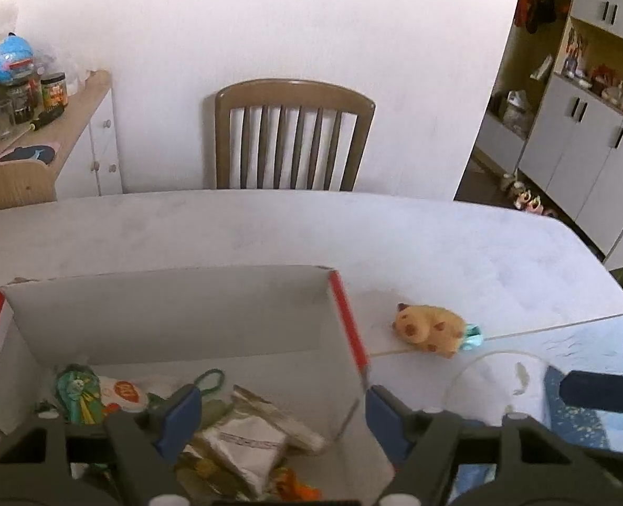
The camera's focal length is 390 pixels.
**Can you tell how far the point at [470, 99] is from the camera? A rough figure will do.**
1281 mm

**Can you tell how far the red-edged cardboard box located at [169, 311] is from the camera? A rough figure will do.**
301 mm

**Can you tell how far the point at [466, 235] is from the camera? A rough figure will do.**
596 mm

**Can you tell how far the point at [231, 149] is from the camera? A rough figure will do.**
1070 mm

